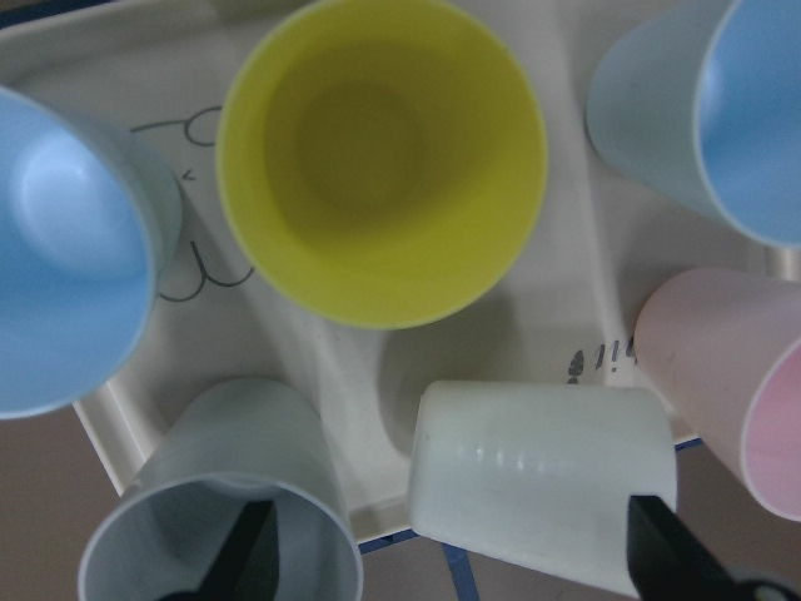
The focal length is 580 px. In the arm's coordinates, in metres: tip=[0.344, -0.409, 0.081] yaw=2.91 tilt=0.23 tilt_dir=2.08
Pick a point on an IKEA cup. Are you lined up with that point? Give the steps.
IKEA cup: at (693, 103)
Spot straight below the gripper: (422, 437)
Offset right in the image ≈ 0.059 m
Offset up in the image ≈ 0.105 m
Image right, in the arm's axes = (cos(yaw), sin(yaw)) = (cos(2.91), sin(2.91)) = (-0.973, 0.230)
Image up, in the arm's axes = (-sin(yaw), cos(yaw)) = (-0.230, -0.973)
Move = offset right × image right + offset up × image up = 0.059 × (-0.973, 0.230) + 0.105 × (-0.230, -0.973) = (-0.082, -0.089) m
Goal = tip + move = (0.344, -0.409) + (-0.082, -0.089) = (0.262, -0.498) m
Length of the move = √((-0.082)² + (-0.089)²) = 0.121 m
Lined up (within 0.02 m)? 0.121 ≥ 0.02, so no
